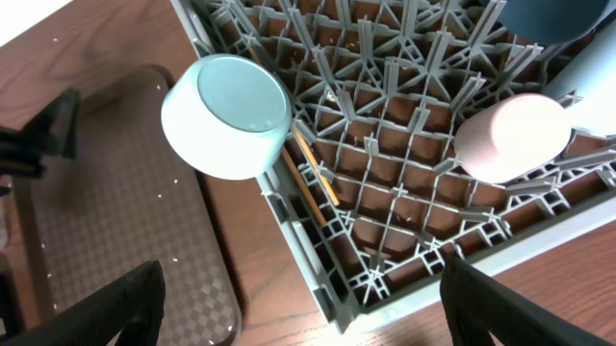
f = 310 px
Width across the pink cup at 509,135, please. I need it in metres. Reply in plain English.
The pink cup at 509,135 has a width of 0.063 metres.
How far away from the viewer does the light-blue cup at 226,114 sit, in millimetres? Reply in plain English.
The estimated depth of the light-blue cup at 226,114 from the camera is 249 millimetres.
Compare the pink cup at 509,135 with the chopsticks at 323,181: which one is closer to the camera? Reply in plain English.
Of the pink cup at 509,135 and the chopsticks at 323,181, the shallower in depth is the pink cup.
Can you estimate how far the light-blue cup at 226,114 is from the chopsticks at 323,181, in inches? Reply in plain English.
distance from the chopsticks at 323,181 to the light-blue cup at 226,114 is roughly 5.9 inches
